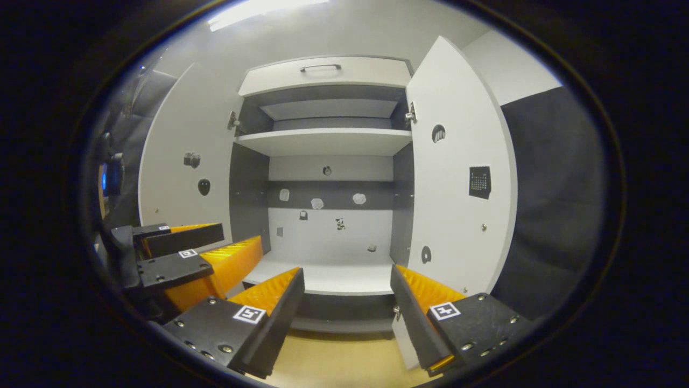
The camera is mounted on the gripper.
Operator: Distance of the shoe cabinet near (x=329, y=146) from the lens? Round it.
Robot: 20 inches
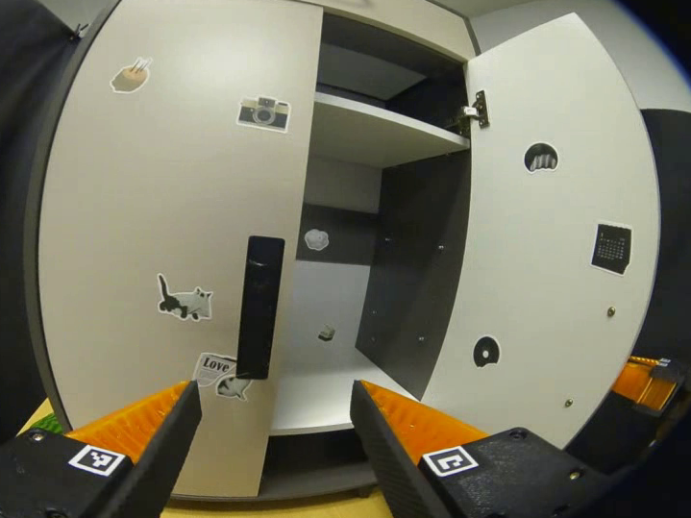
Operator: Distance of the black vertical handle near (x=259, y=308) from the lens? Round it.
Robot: 9 inches
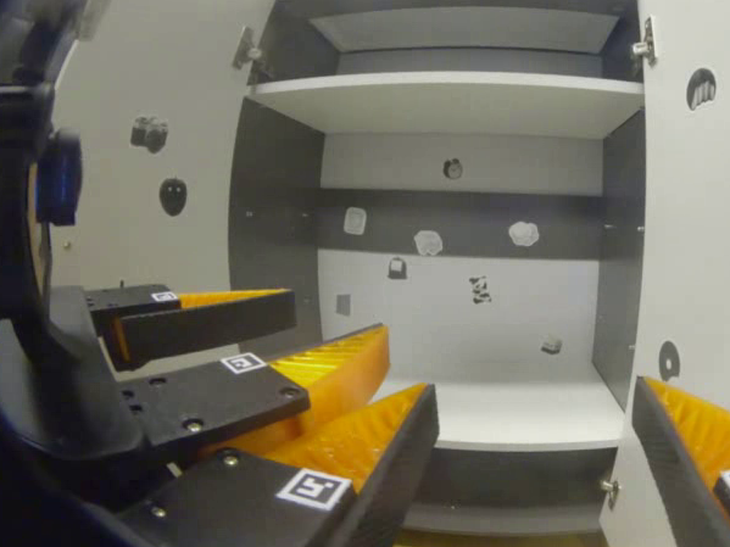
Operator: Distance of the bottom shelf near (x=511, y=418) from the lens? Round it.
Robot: 20 inches
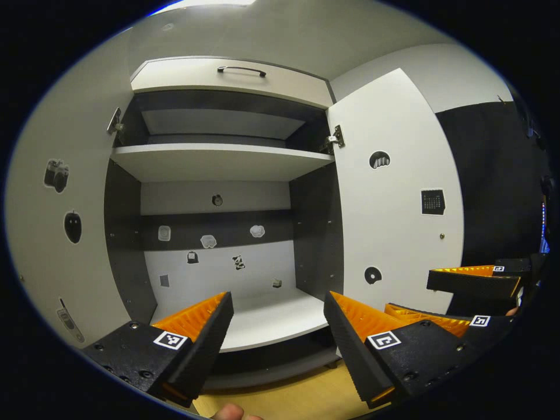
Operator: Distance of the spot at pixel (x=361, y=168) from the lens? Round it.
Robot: 13 inches
